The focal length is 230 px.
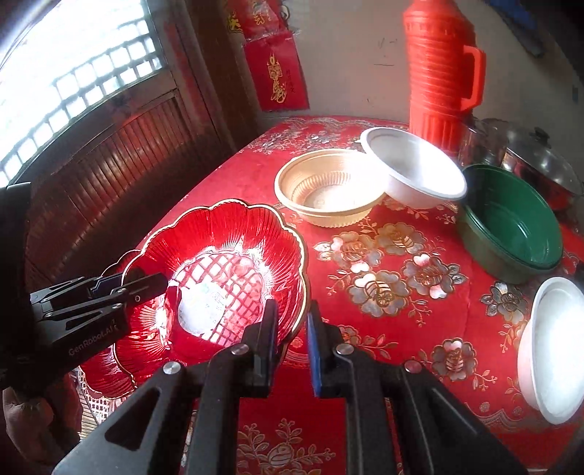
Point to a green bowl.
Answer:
[511,223]

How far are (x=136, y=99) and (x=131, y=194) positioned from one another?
259 millimetres

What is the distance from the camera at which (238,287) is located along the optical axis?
0.16 meters

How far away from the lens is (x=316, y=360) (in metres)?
0.08

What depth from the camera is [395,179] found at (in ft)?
0.59

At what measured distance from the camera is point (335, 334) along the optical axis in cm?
9.2

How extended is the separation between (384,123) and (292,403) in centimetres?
58.8

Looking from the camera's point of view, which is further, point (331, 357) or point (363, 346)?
point (363, 346)

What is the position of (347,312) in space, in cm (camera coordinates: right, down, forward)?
(5.4, 6.2, 20.1)

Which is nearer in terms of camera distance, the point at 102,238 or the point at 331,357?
the point at 331,357

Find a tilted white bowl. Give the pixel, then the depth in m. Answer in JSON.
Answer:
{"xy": [415, 175], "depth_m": 0.253}

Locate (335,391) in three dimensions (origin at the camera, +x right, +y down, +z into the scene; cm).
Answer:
(1.6, 5.0, 6.6)

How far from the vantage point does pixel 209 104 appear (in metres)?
0.58

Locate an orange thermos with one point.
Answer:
(438, 73)

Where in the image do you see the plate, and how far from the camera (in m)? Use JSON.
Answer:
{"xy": [233, 255], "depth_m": 0.176}

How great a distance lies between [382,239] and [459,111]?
0.25 meters

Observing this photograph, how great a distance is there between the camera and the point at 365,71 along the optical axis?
409 millimetres

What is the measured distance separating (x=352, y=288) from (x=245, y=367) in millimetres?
164

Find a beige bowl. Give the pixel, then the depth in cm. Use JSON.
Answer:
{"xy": [328, 194], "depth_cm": 31.5}

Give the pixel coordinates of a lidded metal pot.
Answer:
(540,164)

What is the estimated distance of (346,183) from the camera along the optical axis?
32.0 centimetres

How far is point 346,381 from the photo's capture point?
6.6 cm

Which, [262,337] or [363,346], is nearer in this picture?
[262,337]
